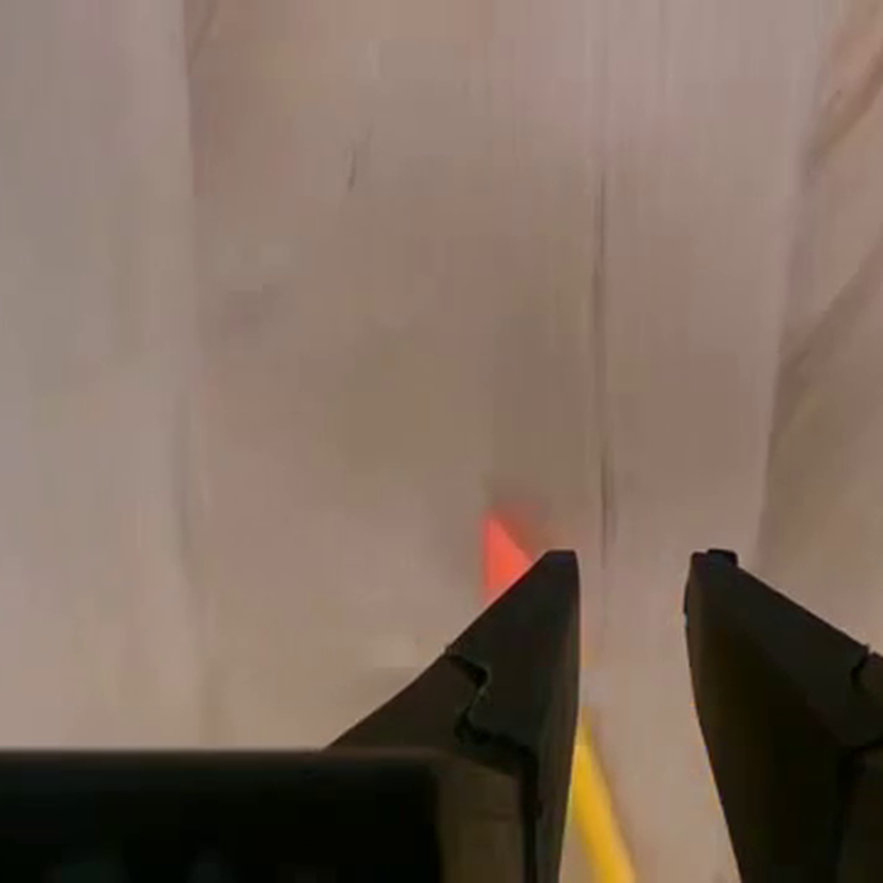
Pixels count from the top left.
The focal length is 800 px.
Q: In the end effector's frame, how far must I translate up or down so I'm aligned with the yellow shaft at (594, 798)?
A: 5.5 centimetres down
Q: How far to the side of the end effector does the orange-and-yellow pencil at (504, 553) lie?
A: 2.1 centimetres left
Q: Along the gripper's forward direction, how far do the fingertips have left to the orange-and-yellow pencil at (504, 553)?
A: 2.3 centimetres
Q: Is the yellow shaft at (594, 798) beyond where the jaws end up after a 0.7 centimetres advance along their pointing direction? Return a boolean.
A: True
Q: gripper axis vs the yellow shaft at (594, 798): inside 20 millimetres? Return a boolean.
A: False
